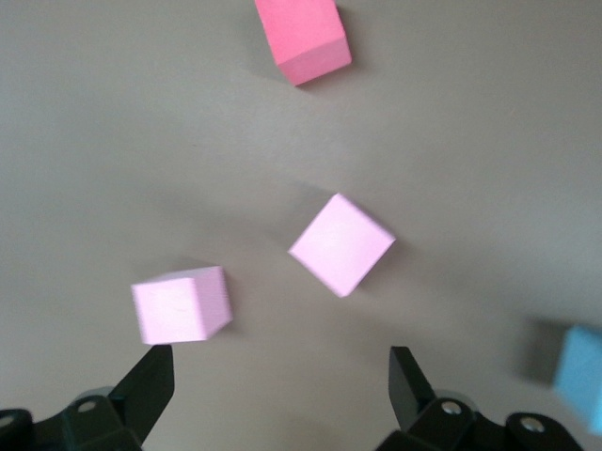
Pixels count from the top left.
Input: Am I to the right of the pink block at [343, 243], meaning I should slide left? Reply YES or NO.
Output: NO.
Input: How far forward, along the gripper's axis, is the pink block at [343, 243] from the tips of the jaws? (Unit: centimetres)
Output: ~13.6 cm.
